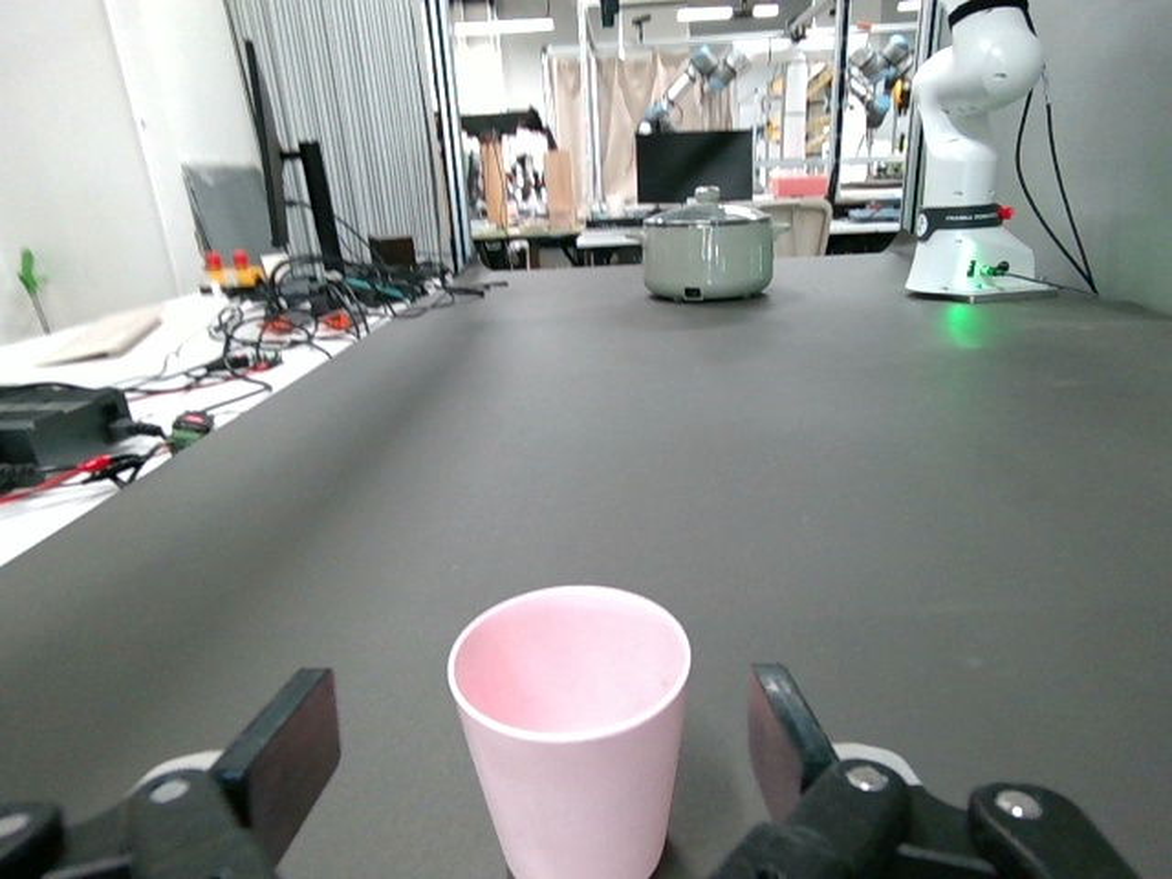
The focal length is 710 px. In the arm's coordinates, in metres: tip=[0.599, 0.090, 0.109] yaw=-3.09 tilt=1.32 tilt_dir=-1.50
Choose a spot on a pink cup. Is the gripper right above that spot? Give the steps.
Pink cup: pixel (568, 676)
Spot straight below the gripper: below the picture
Gap right in the picture: about -0.002 m
Gap up in the picture: about 0.083 m
Picture right, in the arm's axes = (cos(yaw), sin(yaw)) = (cos(-3.09), sin(-3.09)) = (-0.999, -0.052)
Picture up, in the arm's axes = (-sin(yaw), cos(yaw)) = (0.052, -0.999)
Move = gap right * picture right + gap up * picture up = -0.002 * (-0.999, -0.052) + 0.083 * (0.052, -0.999) = (0.006, -0.083) m
New position = tip + move = (0.599, 0.090) + (0.006, -0.083) = (0.605, 0.007) m
Length of the move = sqrt(0.006^2 + (-0.083)^2) = 0.083 m
Lined up (within 0.02 m)? 0.083 >= 0.02, so no
